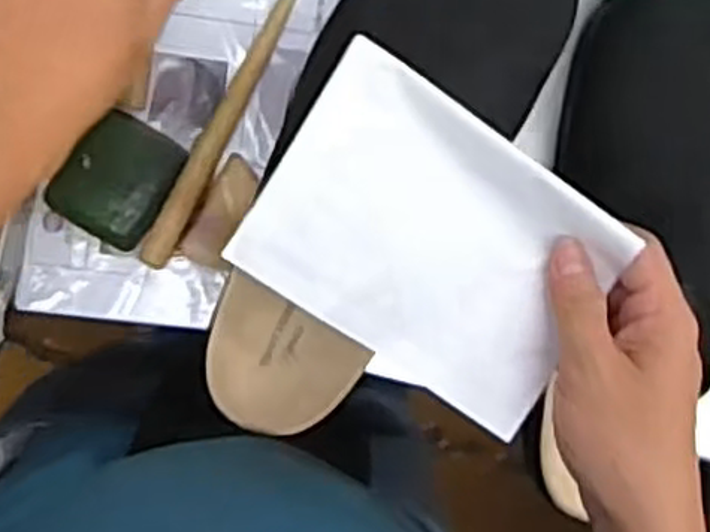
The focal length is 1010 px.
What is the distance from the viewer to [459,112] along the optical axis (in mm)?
422

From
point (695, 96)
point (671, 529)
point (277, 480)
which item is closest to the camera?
point (671, 529)

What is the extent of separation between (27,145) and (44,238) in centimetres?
15.5

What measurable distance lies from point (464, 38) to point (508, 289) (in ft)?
0.43

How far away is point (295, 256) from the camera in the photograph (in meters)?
0.44

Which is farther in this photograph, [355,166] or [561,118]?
[561,118]

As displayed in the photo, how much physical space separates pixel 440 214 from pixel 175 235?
0.586ft

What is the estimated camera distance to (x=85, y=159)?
54.3cm

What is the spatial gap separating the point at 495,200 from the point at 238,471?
0.602ft

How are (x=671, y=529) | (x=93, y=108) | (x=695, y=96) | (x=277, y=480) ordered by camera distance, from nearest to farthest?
(x=671, y=529) → (x=93, y=108) → (x=277, y=480) → (x=695, y=96)

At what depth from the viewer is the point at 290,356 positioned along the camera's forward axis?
0.54 meters

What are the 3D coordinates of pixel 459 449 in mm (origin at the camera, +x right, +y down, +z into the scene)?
(84, 147, 805)

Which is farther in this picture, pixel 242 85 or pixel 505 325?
pixel 242 85

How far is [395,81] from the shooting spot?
16.83 inches

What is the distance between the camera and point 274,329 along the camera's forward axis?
53.7 centimetres

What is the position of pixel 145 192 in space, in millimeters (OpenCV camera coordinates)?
(-113, -40, 548)

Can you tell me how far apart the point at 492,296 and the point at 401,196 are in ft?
0.19

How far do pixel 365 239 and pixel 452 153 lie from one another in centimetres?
5.3

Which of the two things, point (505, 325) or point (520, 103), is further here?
point (520, 103)

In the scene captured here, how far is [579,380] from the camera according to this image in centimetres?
39.0

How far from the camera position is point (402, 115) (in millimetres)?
427

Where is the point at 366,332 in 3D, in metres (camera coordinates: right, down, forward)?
(0.005, 0.029, 0.435)

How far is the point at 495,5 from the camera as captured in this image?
50.5 cm
